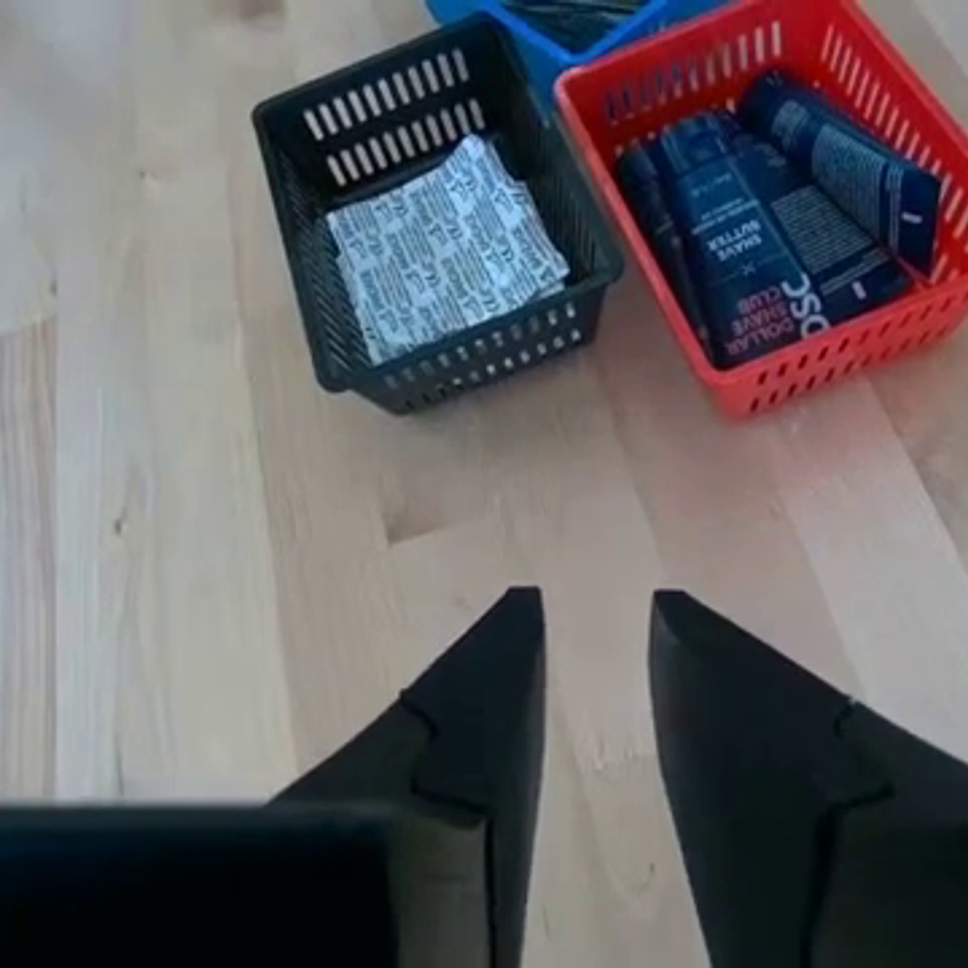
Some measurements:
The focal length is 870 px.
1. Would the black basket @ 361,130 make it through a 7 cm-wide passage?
no
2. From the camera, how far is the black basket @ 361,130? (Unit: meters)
0.38 m
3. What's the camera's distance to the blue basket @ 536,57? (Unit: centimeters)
35 cm
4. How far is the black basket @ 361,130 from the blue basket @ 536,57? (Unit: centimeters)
8 cm
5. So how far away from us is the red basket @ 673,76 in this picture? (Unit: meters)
0.34 m
